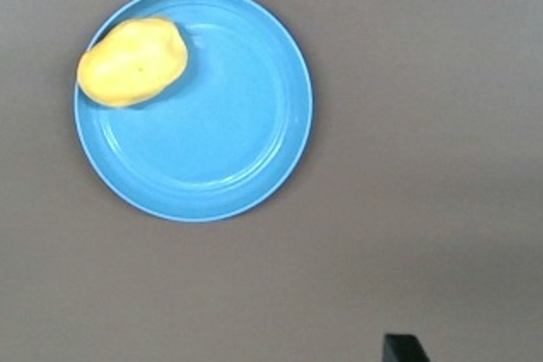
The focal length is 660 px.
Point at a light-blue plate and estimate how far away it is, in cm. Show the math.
Location: (197, 154)
Edge pixels: (75, 103), (311, 103)
Apparent size = 311 - 75 = 236 px
True size: about 20.2 cm
Depth = focal length * true size / apparent size = 660 * 20.2 / 236 = 56.5 cm
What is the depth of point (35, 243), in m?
0.594
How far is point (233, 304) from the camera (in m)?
0.593
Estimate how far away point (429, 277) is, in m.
0.586
